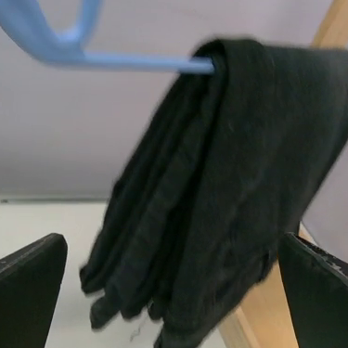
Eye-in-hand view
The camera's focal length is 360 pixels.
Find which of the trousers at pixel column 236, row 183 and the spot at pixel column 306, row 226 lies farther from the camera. Looks like the spot at pixel column 306, row 226.
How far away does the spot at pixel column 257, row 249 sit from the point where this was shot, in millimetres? Approximately 269 millimetres.
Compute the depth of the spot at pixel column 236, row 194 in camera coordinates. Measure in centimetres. Somewhere near 20.0 centimetres.
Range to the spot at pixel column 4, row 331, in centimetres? Close to 9.5 centimetres.
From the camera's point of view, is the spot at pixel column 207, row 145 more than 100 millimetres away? Yep
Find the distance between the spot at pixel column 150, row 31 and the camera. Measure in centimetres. Estimated at 56.6 centimetres.
